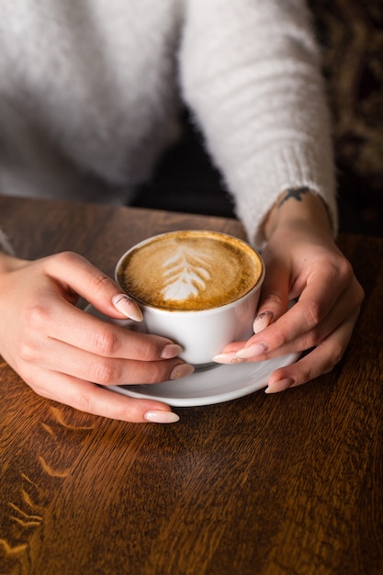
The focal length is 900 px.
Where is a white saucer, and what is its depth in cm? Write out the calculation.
Location: (207, 381)
Endpoints: (107, 387), (297, 357)
Apparent size = √((297 - 107)² + (387 - 357)²) = 192 px
True size ≈ 13.0 cm
Distance from the camera = focal length × true size / apparent size = 900 × 13.0 / 192 = 60.9 cm
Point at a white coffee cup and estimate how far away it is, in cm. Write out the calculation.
Location: (194, 288)
Endpoints: (120, 257), (254, 316)
Apparent size = √((254 - 120)² + (316 - 257)²) = 146 px
True size ≈ 9.9 cm
Distance from the camera = focal length × true size / apparent size = 900 × 9.9 / 146 = 61.0 cm
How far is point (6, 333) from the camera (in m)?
0.626
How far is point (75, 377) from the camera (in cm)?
60.1
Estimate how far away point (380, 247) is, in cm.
76.9
